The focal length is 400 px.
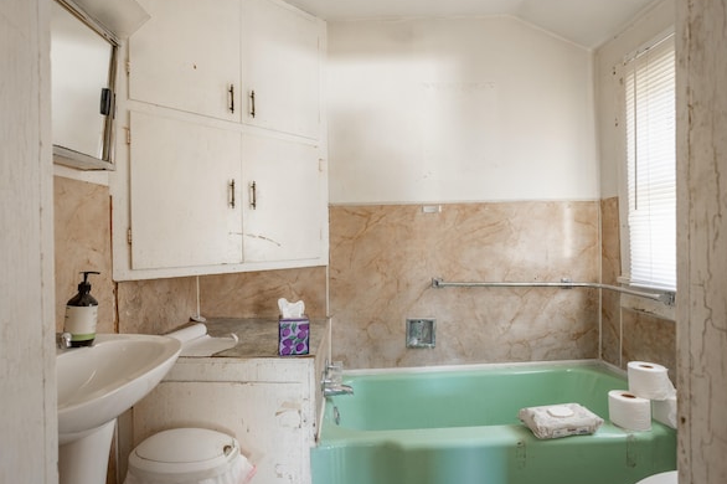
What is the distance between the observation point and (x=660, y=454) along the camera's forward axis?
1584mm

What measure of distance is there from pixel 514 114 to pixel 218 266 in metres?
1.78

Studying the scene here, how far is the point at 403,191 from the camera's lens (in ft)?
7.37

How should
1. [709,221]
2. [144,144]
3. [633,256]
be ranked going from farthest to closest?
[633,256], [144,144], [709,221]

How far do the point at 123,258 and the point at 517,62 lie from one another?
221cm

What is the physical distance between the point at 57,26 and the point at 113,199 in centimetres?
58

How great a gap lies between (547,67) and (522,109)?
0.28m

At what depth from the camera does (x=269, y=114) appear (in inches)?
74.5

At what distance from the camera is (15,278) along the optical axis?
1.36 ft

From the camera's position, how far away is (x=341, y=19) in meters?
2.22

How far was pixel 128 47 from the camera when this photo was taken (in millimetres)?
1472

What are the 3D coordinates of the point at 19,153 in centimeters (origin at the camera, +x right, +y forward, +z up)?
(-37, 42, 10)

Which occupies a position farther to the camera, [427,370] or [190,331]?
[427,370]

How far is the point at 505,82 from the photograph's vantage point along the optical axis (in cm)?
228

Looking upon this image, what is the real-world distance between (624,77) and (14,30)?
2.50m

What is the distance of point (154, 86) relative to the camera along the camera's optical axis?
1.53 meters

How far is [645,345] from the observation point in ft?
6.58

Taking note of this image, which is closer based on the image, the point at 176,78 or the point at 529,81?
the point at 176,78

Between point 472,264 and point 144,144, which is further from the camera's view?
point 472,264

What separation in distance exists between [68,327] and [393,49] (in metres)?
2.02

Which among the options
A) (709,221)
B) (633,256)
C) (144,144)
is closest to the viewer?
(709,221)

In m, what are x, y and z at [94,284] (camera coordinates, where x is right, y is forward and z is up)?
(-0.92, 1.35, -0.15)

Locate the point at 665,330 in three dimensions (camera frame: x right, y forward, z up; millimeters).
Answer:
(1400, 1882, -412)
